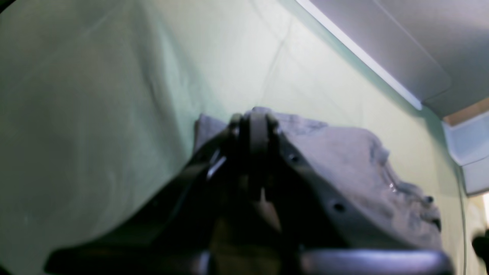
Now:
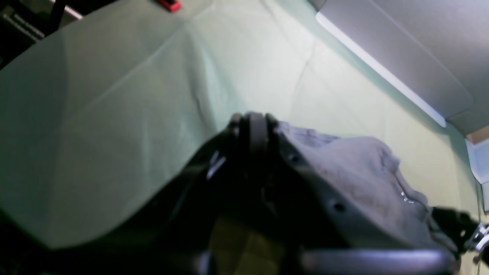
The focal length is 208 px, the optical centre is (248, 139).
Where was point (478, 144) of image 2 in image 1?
[455, 126]
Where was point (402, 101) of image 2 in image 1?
[380, 84]
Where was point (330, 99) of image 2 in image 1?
[306, 82]
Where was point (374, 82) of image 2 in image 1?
[353, 64]
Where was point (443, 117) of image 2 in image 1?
[419, 100]
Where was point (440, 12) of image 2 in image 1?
out of view
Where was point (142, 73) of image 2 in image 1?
[78, 52]
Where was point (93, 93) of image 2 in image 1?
[9, 76]
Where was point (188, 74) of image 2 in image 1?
[139, 54]
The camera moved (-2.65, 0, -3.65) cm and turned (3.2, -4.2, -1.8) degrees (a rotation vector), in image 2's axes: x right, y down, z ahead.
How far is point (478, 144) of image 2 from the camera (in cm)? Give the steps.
In image 1: (455, 126)
Lens distortion: too large to triangulate
Depth by eye ≈ 68.4 cm
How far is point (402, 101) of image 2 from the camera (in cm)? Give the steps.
In image 1: (380, 84)
Lens distortion: small
With the camera's turn undone = (380, 84) rotated by (-3.2, 4.2, 1.8) degrees = (402, 98)
Parallax in y = 98 - 101 = -3 px, too small to triangulate
Depth by eye ≈ 60.3 cm
